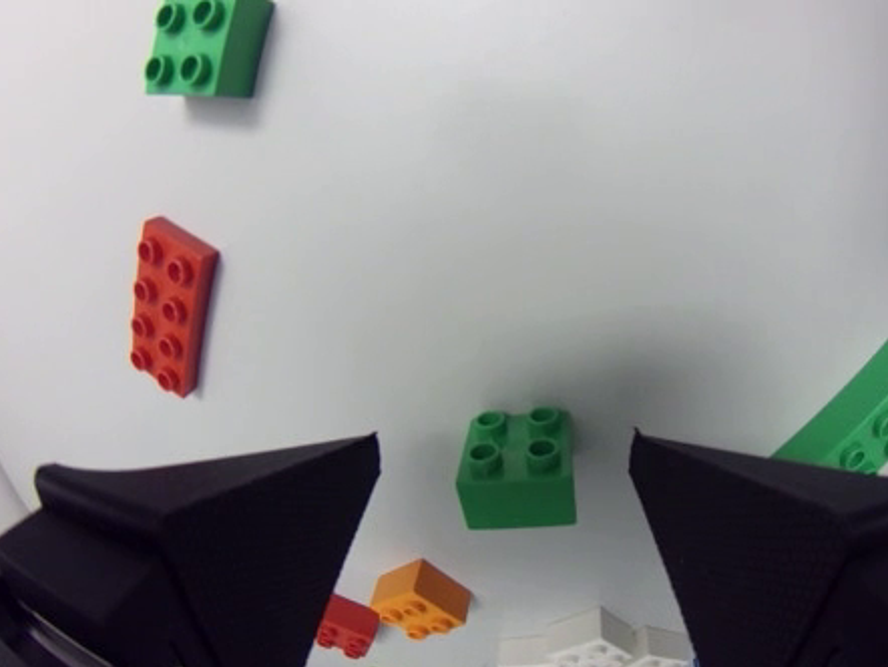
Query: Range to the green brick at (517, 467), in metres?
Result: About 0.120 metres.
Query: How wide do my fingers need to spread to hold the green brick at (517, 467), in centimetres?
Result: About 3.1 centimetres.
